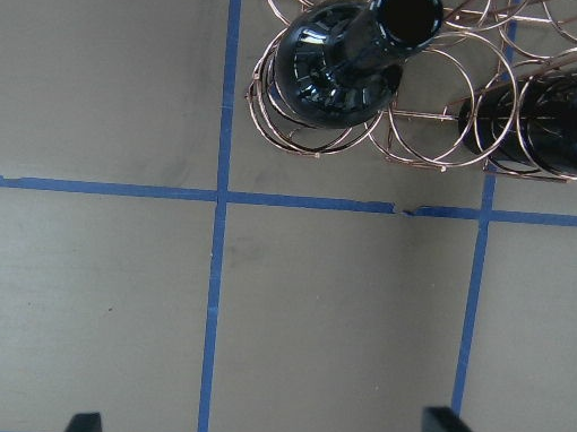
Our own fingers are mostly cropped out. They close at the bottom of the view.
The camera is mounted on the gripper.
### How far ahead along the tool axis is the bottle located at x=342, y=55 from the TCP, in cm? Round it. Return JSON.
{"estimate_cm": 10}

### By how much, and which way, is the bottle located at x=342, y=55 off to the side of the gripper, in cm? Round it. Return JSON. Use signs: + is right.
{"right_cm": 5}

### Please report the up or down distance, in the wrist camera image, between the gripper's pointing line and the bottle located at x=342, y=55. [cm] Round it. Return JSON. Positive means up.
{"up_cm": 13}

